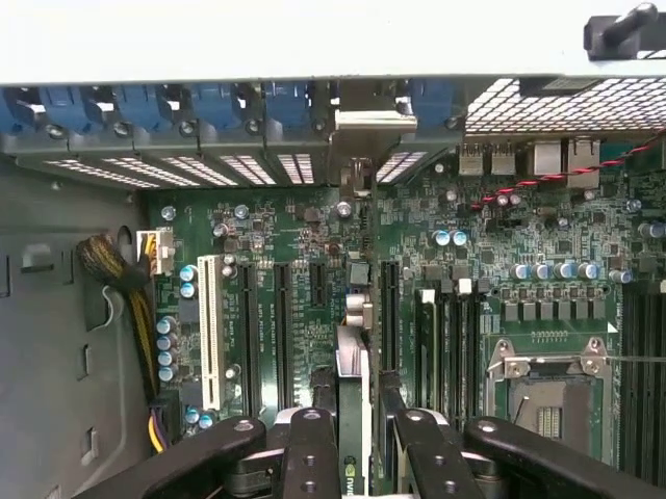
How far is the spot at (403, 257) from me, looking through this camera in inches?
9.4

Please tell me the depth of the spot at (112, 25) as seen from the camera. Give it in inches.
3.3

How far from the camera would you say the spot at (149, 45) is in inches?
3.3

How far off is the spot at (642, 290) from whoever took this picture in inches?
9.2

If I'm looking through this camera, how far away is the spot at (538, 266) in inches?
9.2

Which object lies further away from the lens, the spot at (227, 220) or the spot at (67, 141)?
spot at (227, 220)

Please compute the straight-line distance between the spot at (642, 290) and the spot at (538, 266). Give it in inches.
2.5

